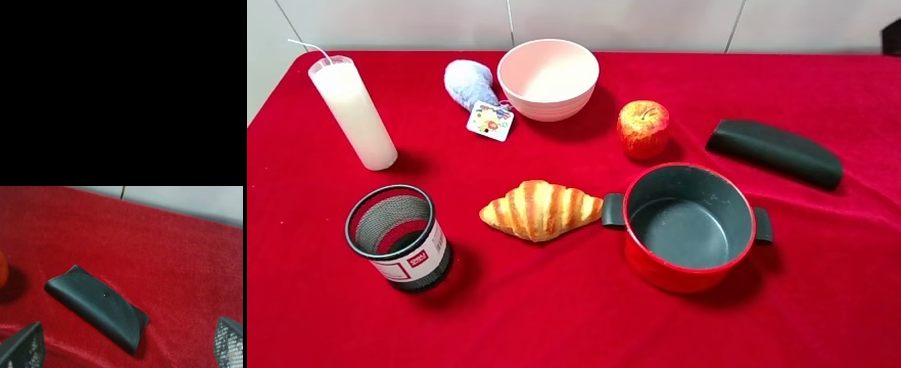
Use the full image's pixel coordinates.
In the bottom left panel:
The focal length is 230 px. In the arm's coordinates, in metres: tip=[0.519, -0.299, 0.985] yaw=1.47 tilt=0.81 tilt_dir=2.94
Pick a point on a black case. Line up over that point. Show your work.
Black case: pixel (99, 307)
Spot straight below the gripper: (105, 366)
Offset right in the image ≈ -0.013 m
Offset up in the image ≈ 0.082 m
Image right, in the arm's axes = (cos(yaw), sin(yaw)) = (cos(1.47), sin(1.47)) = (0.101, 0.995)
Image up, in the arm's axes = (-sin(yaw), cos(yaw)) = (-0.995, 0.101)
Move = offset right × image right + offset up × image up = -0.013 × (0.101, 0.995) + 0.082 × (-0.995, 0.101) = (-0.083, -0.005) m
Goal = tip + move = (0.519, -0.299) + (-0.083, -0.005) = (0.436, -0.304) m
Length of the move = √((-0.083)² + (-0.005)²) = 0.083 m
Already lined up (within 0.02 m)? 0.083 ≥ 0.02, so no
